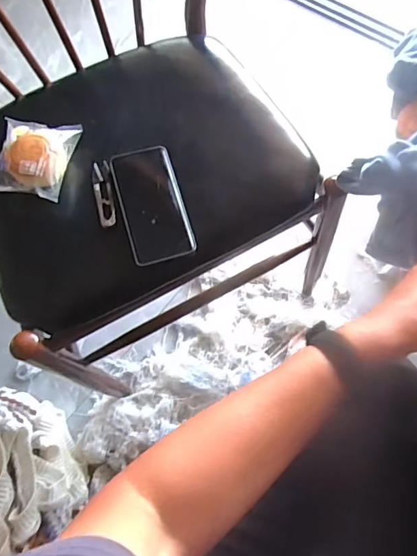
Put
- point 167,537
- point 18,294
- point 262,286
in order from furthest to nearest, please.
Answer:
point 262,286, point 18,294, point 167,537

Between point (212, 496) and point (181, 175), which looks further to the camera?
point (181, 175)

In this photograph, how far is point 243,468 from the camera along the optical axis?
11.58 inches

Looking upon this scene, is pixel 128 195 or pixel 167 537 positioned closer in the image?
pixel 167 537

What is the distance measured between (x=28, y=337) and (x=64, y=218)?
157 mm

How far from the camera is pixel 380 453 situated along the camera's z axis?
521 millimetres

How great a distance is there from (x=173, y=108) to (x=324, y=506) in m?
0.546

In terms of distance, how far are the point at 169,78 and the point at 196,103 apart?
0.219 ft

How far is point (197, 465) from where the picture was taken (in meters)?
0.291

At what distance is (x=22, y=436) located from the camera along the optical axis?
810 mm

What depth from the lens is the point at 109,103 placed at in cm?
65.8

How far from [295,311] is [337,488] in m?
0.454

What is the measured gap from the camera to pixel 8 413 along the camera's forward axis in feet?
2.757

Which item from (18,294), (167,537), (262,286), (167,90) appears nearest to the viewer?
(167,537)

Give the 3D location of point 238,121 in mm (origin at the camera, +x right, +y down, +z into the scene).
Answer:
(44, -219, 627)

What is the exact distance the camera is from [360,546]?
0.492 metres

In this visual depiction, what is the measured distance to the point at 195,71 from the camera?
2.187ft

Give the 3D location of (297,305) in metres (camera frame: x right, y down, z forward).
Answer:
(0.191, 0.056, 0.941)

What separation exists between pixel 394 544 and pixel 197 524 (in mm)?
324

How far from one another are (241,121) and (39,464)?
66.0 cm

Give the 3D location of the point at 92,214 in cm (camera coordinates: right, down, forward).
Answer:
(-14.5, -8.2, 59.6)

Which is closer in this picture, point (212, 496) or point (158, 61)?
point (212, 496)

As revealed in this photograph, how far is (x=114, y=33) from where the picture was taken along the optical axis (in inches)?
53.72
